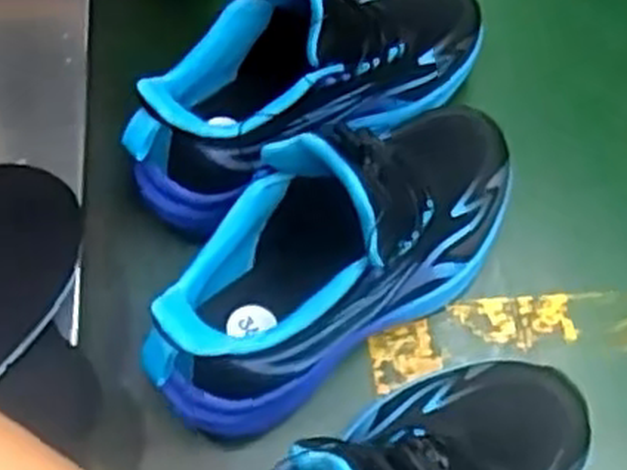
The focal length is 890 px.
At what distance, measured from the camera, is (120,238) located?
538 mm

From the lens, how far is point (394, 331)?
506 millimetres

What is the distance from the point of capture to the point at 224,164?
1.545ft

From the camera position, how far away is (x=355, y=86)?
48.4cm

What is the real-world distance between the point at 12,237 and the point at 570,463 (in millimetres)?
322

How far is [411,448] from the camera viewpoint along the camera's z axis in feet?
1.124

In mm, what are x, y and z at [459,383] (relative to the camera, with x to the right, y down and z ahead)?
(68, 70, 453)

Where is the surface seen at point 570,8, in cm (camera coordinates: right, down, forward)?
(17.1, -15.6, 61.4)

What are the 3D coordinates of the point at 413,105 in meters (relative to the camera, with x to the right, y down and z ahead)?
(0.058, -0.080, 0.541)

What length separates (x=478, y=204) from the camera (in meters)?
0.498

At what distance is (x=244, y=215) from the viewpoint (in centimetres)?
43.6

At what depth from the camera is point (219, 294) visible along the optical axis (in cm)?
46.8

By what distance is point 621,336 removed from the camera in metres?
0.515
